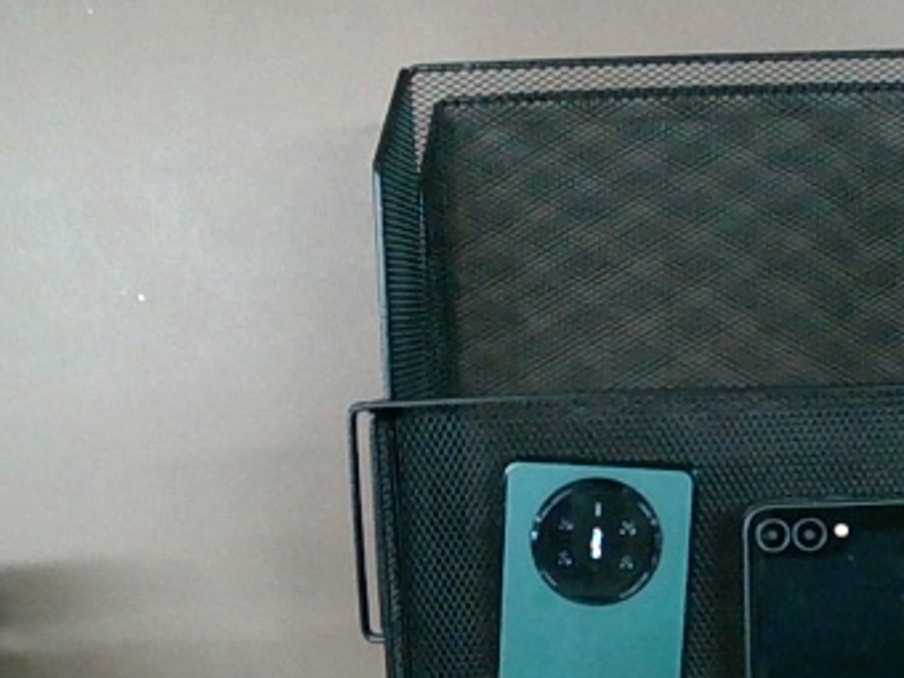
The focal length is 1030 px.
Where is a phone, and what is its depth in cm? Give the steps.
Position in the image: (599, 535)
Opposite edges: (500, 660), (678, 669)
Size in the image = √((678 - 500)² + (669 - 660)²) = 178 px
Real size ≈ 6.6 cm
Distance from the camera = focal length · real size / size in the image = 1030 · 6.6 / 178 = 38.2 cm
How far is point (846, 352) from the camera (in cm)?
50.0
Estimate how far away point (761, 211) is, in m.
0.492
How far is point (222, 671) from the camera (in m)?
0.531
